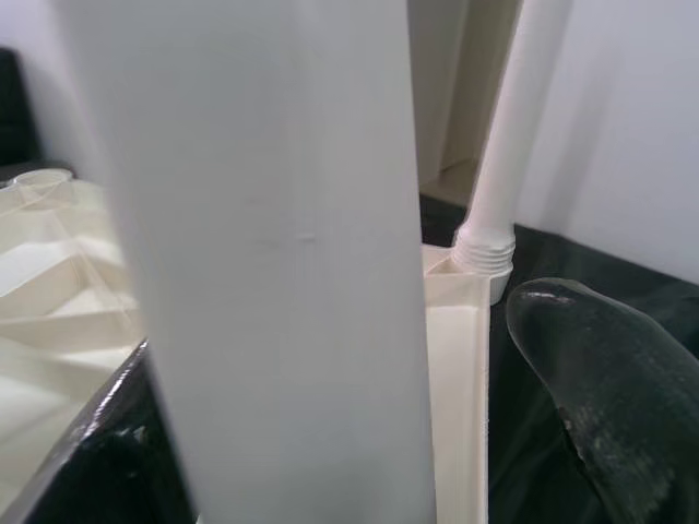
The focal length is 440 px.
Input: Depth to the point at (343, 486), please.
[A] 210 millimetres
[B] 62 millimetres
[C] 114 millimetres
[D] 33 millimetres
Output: [B] 62 millimetres
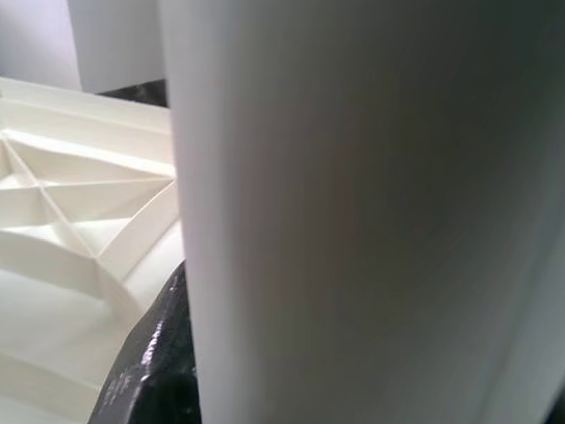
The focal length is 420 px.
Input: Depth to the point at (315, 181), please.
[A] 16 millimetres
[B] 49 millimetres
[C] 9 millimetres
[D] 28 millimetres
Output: [B] 49 millimetres
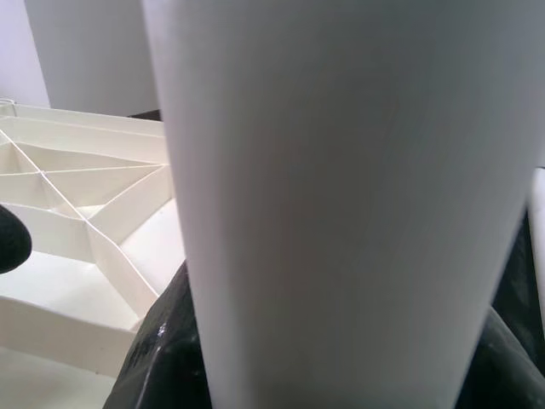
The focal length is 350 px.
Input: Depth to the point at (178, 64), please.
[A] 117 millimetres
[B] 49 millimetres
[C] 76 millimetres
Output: [B] 49 millimetres
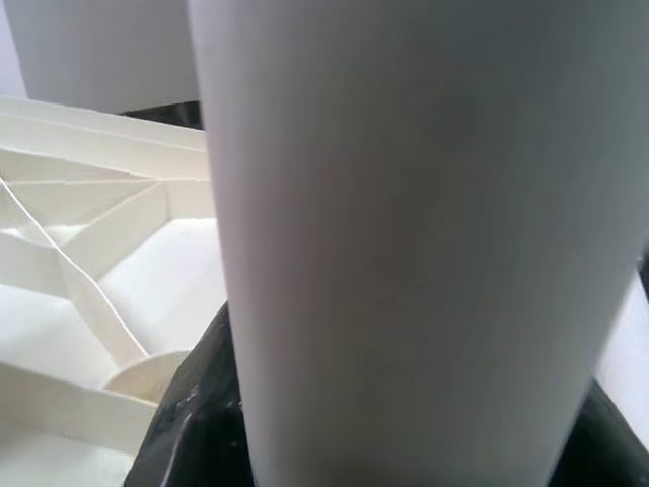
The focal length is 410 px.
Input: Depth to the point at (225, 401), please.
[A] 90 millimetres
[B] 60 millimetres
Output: [B] 60 millimetres
